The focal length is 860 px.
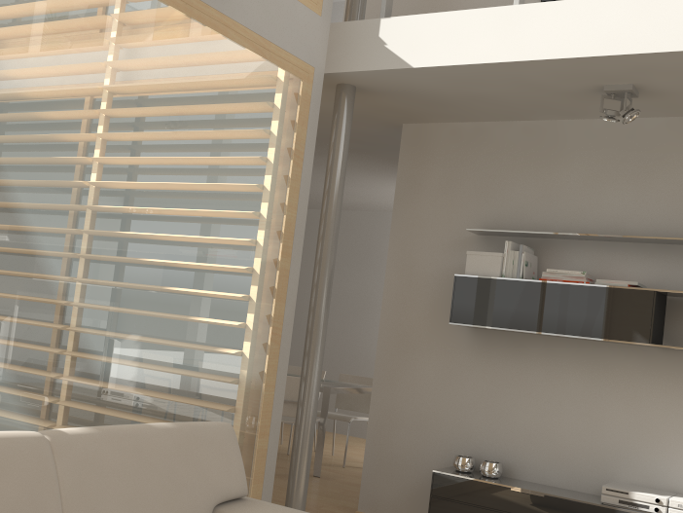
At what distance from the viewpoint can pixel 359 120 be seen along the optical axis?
19.8 ft

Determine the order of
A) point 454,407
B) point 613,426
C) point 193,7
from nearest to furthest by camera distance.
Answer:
point 193,7 < point 613,426 < point 454,407

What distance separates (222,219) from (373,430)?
7.05ft

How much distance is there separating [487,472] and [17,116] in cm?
335

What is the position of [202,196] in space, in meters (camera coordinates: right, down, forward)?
(-0.67, -0.29, 4.20)

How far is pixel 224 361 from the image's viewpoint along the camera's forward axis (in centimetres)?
441

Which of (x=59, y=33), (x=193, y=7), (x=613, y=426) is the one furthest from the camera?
(x=613, y=426)

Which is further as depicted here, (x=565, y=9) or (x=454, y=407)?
(x=454, y=407)

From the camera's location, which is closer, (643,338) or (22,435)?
(22,435)

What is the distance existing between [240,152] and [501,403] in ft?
7.51

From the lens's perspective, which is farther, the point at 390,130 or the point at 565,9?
the point at 390,130

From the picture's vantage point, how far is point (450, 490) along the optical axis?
513 centimetres

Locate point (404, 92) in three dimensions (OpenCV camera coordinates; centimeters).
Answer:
(38, -99, 523)

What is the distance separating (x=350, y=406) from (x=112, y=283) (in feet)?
16.1

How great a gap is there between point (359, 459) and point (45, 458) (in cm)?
618

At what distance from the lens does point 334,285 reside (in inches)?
417

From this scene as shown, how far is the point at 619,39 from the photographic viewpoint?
416 centimetres

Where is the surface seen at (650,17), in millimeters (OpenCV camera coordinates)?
(1460, -1130, 4091)

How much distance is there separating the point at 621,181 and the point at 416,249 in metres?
1.39

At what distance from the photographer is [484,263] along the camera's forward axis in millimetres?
5238

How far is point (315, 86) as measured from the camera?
16.3 feet

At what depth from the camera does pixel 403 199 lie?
19.4 ft

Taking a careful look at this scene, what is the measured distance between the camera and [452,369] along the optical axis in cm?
555
